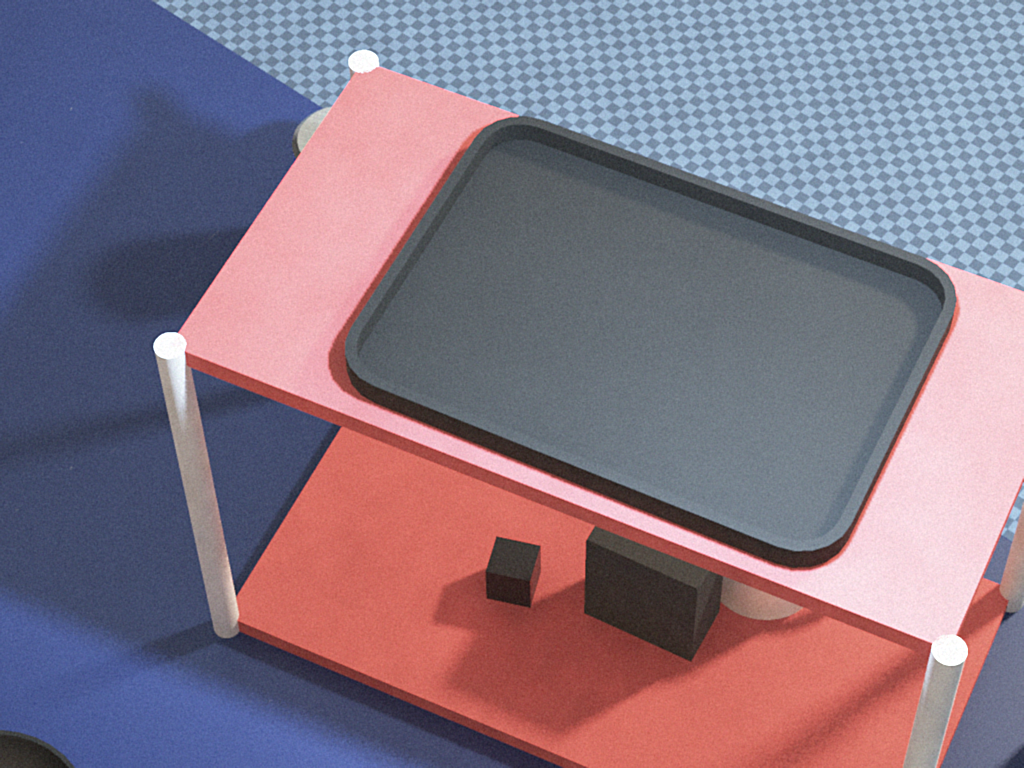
Of the two, the tray at pixel (x=655, y=338) and the block at pixel (x=513, y=571), the one nearest the camera is the tray.
Of the two, the box at pixel (x=649, y=593) and the spot at (x=801, y=147), the one nearest the camera is the box at pixel (x=649, y=593).
Of the two, the spot at (x=980, y=187) and the spot at (x=688, y=499), the one nearest the camera is the spot at (x=688, y=499).
Of the two, the spot at (x=729, y=175) and the spot at (x=1001, y=546), the one nearest the camera is the spot at (x=1001, y=546).
The distance from the camera to the spot at (x=444, y=521) is 1.67 m.
